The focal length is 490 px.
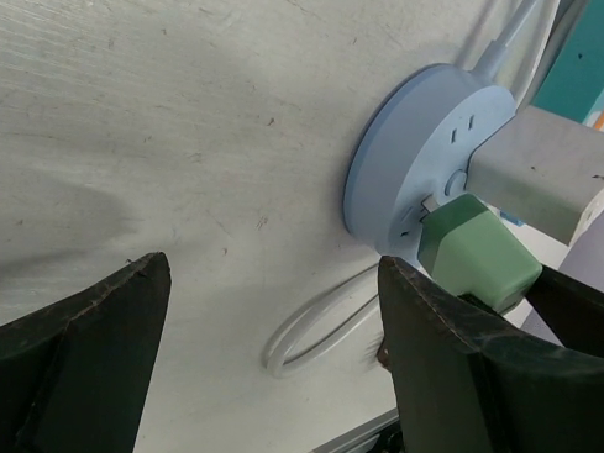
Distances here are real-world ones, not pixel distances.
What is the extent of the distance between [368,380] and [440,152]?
9.52 inches

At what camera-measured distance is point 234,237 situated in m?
0.195

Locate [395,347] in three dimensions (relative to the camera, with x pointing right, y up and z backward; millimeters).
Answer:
(24, -31, -127)

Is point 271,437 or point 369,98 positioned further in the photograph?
point 271,437

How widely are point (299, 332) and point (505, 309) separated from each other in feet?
0.345

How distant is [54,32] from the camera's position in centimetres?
11.2

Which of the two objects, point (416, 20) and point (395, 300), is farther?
point (416, 20)

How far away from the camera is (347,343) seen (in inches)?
12.97

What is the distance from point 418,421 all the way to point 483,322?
2.9 cm

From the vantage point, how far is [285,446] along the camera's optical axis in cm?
35.1

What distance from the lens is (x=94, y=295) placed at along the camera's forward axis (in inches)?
4.13

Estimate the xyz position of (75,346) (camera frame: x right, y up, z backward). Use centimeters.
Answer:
(-4.0, -2.1, -8.6)

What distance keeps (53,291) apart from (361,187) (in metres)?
0.133

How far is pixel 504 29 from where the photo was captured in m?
0.231

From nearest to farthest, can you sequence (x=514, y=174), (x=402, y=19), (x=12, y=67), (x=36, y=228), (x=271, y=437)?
(x=12, y=67), (x=36, y=228), (x=402, y=19), (x=514, y=174), (x=271, y=437)

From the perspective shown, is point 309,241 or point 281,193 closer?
point 281,193

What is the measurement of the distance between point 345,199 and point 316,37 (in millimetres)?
84

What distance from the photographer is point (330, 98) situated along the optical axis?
0.625ft

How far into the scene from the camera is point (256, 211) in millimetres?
196

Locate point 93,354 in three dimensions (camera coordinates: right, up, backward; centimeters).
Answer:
(-4.1, -2.5, -9.4)

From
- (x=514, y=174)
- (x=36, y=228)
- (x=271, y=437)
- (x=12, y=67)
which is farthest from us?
(x=271, y=437)

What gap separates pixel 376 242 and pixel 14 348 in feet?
0.587

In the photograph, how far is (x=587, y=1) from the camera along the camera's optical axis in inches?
10.66
